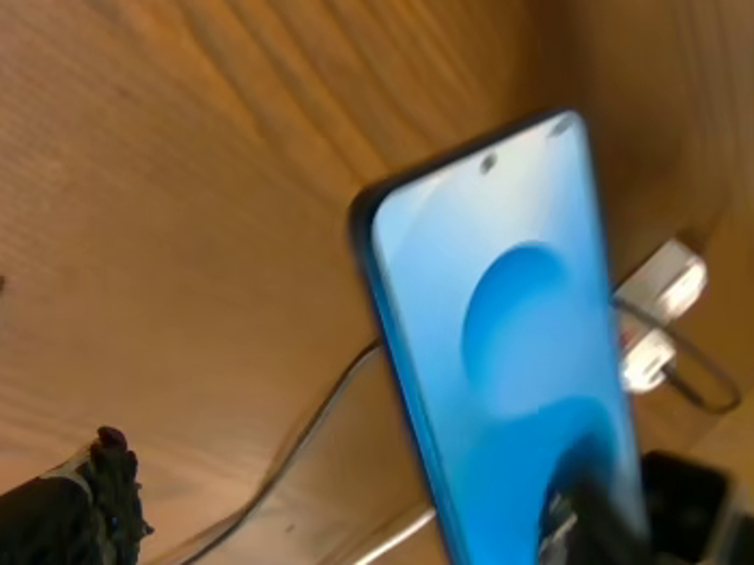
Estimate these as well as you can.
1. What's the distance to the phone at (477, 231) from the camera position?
About 6.3 inches.
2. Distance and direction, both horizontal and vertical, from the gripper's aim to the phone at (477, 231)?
Right by 0.0 inches, then up by 0.2 inches.
